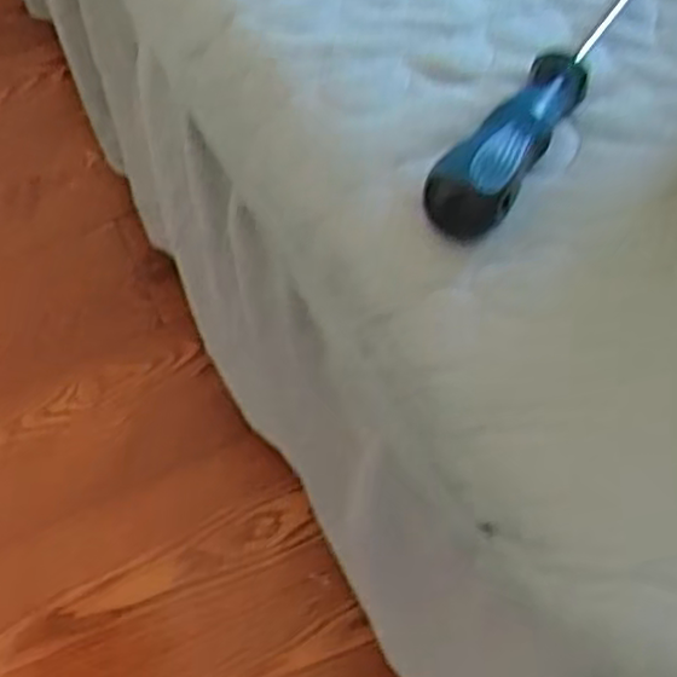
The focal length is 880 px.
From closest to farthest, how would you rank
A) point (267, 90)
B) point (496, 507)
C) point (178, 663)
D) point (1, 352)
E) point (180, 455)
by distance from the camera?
point (496, 507) < point (267, 90) < point (178, 663) < point (180, 455) < point (1, 352)

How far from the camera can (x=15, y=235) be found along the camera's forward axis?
3.206ft

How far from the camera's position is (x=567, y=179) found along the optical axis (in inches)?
14.73

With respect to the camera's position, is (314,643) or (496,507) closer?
(496,507)

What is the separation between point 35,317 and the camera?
0.890 meters

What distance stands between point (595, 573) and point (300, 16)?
307 millimetres

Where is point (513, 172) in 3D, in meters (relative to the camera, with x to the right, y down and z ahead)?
(0.069, -0.066, 0.350)

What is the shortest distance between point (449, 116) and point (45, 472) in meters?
0.558

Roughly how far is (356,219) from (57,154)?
2.393 ft

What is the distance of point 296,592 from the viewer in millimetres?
735

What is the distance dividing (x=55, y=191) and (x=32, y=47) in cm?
18.1

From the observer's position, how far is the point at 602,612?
11.23 inches

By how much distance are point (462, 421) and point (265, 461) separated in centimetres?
47.4

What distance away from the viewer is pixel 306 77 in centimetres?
42.0

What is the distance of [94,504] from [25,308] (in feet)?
0.776

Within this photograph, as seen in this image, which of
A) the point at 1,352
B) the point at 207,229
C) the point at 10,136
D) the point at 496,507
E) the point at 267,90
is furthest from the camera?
the point at 10,136

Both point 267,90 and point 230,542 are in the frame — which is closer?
point 267,90

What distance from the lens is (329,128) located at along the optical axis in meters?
0.401

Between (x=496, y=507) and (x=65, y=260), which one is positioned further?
(x=65, y=260)

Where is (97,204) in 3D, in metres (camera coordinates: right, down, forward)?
(-0.257, -0.142, 0.935)

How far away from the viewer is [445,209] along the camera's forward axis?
1.129ft

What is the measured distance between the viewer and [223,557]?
75.1 centimetres

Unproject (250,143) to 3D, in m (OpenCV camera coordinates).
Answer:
(-0.042, -0.094, 0.426)
